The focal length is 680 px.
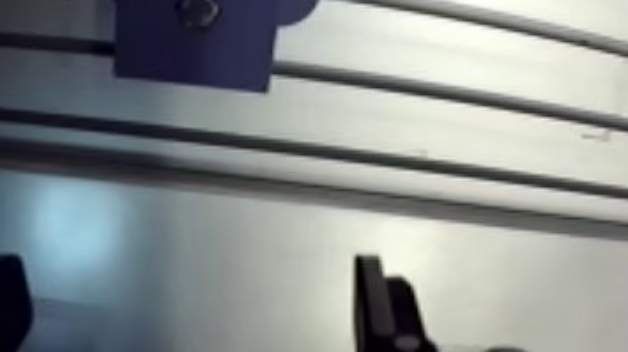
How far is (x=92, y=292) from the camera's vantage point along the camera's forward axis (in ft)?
1.47

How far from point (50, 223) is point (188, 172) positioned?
0.327 feet

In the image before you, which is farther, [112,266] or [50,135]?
[112,266]

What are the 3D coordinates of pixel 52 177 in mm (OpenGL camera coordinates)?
(-164, -1, -403)

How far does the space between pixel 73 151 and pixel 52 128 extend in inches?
0.79

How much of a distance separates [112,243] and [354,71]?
7.50 inches

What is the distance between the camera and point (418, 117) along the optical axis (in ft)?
1.33

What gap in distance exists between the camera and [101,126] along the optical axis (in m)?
0.41

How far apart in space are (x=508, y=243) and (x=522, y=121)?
0.09 meters

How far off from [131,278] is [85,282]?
3.4cm

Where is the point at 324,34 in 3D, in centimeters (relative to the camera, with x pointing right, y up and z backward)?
(0.6, 8.0, -37.8)

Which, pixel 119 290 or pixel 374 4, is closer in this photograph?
pixel 374 4

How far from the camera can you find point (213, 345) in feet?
1.57

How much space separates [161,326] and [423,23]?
27.3 cm

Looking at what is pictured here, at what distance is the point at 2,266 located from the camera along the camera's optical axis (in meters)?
0.15

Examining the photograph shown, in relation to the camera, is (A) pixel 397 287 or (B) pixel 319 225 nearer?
(A) pixel 397 287

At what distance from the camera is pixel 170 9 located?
0.29 meters

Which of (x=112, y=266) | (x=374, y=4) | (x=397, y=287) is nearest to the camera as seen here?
(x=397, y=287)

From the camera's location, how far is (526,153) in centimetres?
42.0

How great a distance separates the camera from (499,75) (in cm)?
39.3

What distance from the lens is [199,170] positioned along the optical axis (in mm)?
420

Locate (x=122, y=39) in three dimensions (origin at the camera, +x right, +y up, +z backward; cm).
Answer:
(-8.8, 6.3, -30.1)

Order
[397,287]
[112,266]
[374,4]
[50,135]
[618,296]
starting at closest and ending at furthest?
[397,287] → [374,4] → [50,135] → [112,266] → [618,296]
